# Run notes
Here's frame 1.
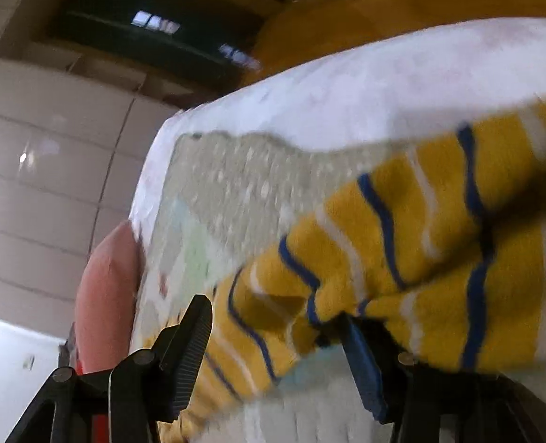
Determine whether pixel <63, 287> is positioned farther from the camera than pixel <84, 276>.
Yes.

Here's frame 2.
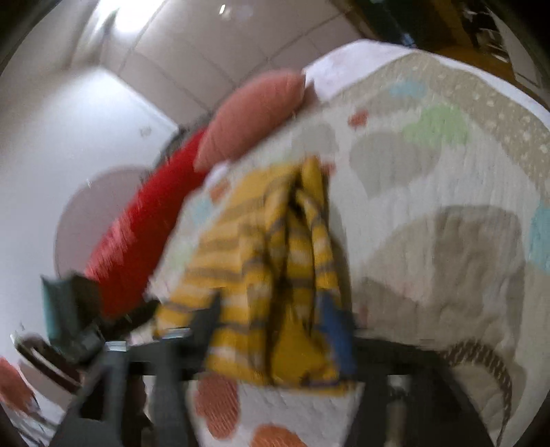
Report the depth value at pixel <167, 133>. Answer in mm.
1978

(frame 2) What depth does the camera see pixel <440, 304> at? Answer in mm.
98

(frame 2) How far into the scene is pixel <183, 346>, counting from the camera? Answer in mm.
70

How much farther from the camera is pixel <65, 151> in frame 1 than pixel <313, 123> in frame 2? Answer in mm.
1262

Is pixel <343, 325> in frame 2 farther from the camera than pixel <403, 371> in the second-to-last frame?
Yes.

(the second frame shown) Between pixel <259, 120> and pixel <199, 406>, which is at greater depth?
pixel <259, 120>

